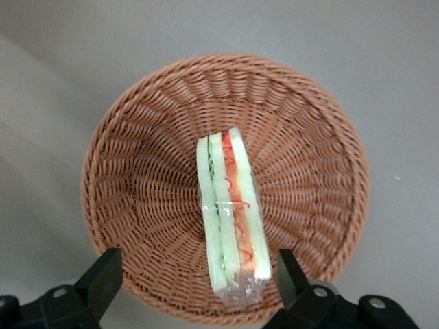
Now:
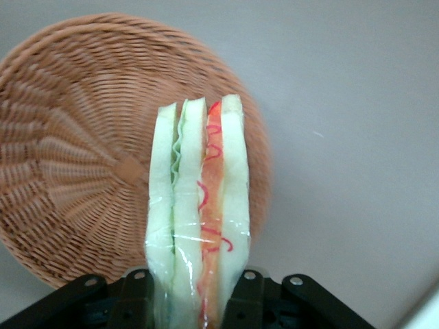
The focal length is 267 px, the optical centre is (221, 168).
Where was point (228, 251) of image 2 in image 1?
moved
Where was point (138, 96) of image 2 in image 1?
[242, 127]
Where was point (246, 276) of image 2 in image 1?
on the gripper
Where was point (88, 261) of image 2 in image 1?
[168, 276]
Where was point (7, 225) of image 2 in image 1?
[103, 238]
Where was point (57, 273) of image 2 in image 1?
[143, 287]
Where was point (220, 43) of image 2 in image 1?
[323, 85]
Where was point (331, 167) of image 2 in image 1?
[403, 208]
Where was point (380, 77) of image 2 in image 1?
out of view
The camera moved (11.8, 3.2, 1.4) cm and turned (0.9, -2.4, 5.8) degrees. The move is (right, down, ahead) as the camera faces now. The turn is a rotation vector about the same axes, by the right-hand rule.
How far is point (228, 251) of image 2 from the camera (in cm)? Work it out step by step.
Same point in image 1: it moved, so can't triangulate
Depth ≈ 11.3 cm
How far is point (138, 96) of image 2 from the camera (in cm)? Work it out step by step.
Same point in image 1: (242, 127)
Lens distortion: small
Without the rotation = (242, 127) rotated by (-0.9, 2.4, -5.8) degrees = (249, 129)
Parallax in x = 249 − 138 = 111 px
Pixels from centre = 249 − 221 = 28 px
Depth = (focal length × move right − pixels from centre × move ahead) ÷ parallax = (267 × 11.8 − 28 × 1.4) ÷ 111 = (3150.6 − 39.2) ÷ 111 = 3111.4 ÷ 111 = 28.0 cm
